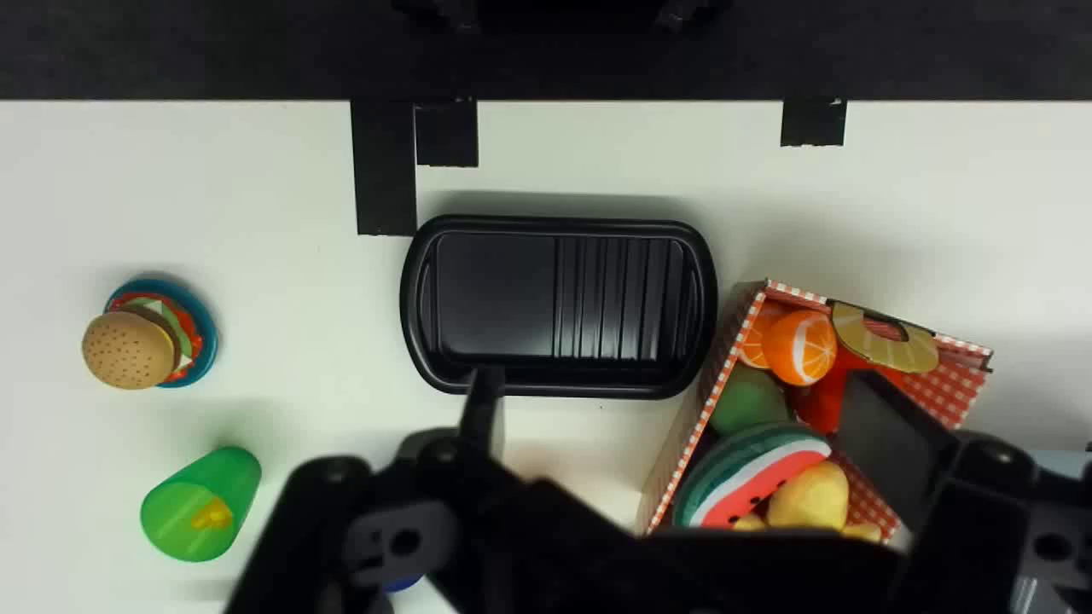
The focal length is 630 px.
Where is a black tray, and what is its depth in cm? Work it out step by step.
Position in the image: (495, 293)
Opposite edges: (399, 302), (717, 311)
Apparent size = sqrt((717 - 399)^2 + (311 - 302)^2) = 318 px
Actual size ≈ 26.0 cm
Distance = focal length * actual size / apparent size = 630 * 26.0 / 318 = 51.5 cm
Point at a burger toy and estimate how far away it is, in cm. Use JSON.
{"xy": [129, 349], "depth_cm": 48.7}
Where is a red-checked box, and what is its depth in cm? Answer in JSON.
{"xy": [713, 395], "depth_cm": 45.6}
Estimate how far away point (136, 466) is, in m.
0.59
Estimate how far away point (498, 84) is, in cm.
116.5
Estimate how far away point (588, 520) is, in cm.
9.0
